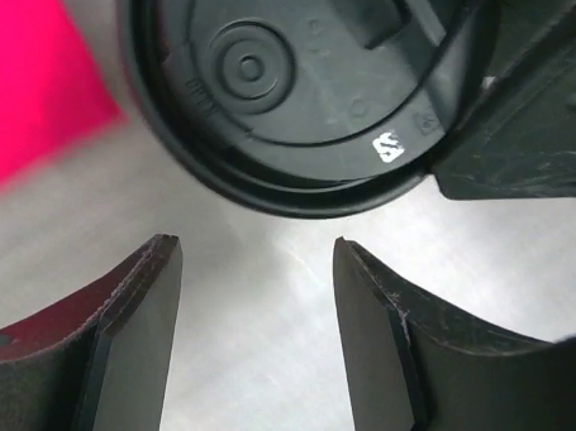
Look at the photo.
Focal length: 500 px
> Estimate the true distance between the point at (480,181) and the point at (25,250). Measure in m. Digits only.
0.163
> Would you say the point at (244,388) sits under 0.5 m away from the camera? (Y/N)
Y.
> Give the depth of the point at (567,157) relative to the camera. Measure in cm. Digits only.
9.9
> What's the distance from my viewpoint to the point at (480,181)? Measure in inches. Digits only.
4.3
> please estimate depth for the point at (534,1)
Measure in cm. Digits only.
12.6
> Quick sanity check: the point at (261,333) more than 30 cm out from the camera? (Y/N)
N.
